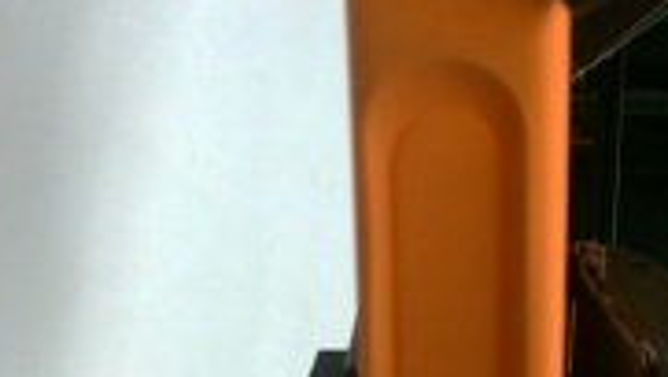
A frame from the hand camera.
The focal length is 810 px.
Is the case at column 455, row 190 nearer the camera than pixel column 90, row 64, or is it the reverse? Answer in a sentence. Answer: Measured from the camera, the closer of the case at column 455, row 190 and pixel column 90, row 64 is the case at column 455, row 190.
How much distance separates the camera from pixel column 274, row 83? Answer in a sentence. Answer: The camera depth at pixel column 274, row 83 is 31.5 centimetres.
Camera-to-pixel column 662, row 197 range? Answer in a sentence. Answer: From the lens, pixel column 662, row 197 is about 201.8 centimetres away.
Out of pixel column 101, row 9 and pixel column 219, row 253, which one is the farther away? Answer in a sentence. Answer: From the camera's viewpoint, the farther of pixel column 101, row 9 and pixel column 219, row 253 is pixel column 219, row 253.
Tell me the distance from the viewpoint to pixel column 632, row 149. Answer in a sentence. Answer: The camera is separated from pixel column 632, row 149 by 211.1 centimetres.
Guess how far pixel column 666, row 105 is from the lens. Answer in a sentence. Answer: In this image, the depth of pixel column 666, row 105 is roughly 199.9 centimetres.
